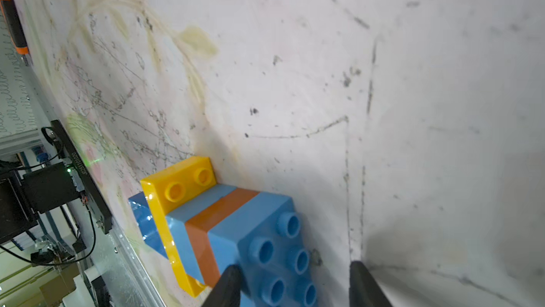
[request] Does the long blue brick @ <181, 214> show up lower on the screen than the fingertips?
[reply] No.
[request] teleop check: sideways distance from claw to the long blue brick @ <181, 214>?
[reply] Best guess: 5.4 cm to the left.
